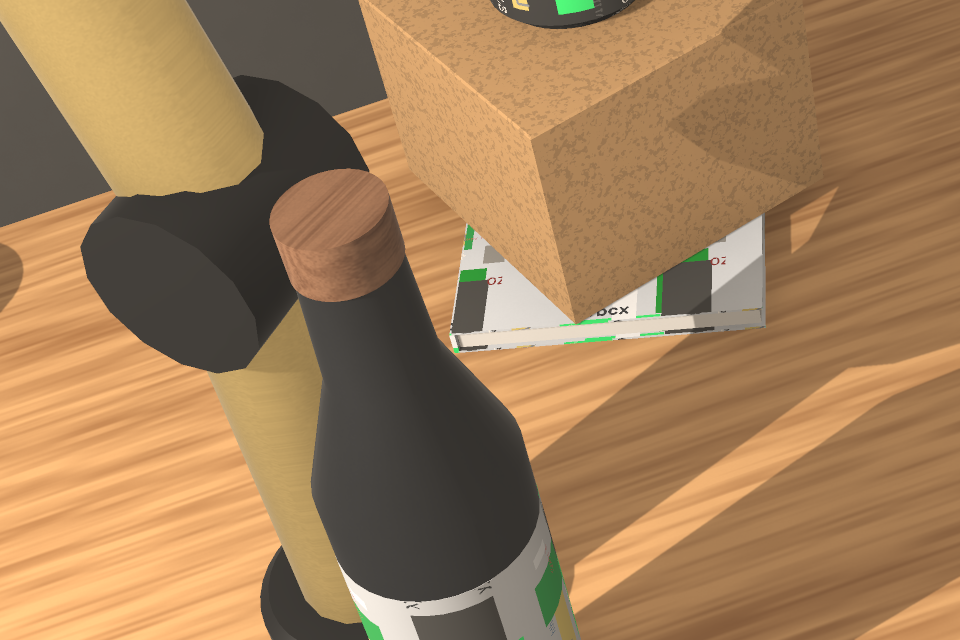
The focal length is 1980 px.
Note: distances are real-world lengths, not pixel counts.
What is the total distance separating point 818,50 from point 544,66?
0.625ft

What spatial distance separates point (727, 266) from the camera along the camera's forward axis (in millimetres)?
763

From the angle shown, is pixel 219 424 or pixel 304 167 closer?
pixel 304 167

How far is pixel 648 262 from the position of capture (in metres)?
0.76

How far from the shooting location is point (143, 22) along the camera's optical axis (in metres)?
0.50

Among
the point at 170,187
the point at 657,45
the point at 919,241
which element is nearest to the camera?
the point at 170,187

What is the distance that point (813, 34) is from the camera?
0.88 meters

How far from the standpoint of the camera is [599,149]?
2.346ft

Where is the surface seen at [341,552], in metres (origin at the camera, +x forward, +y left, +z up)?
(0.541, 0.038, -0.063)

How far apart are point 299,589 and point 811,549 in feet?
0.57

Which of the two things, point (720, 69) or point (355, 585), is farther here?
point (720, 69)

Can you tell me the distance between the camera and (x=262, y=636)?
27.27 inches

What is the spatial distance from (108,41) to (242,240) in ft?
0.20

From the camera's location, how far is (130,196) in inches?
20.77

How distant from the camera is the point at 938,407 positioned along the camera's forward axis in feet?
2.31

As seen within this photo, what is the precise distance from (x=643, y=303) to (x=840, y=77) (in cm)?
16.2

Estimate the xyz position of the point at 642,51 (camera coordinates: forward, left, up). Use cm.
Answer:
(71.7, -5.9, 9.7)
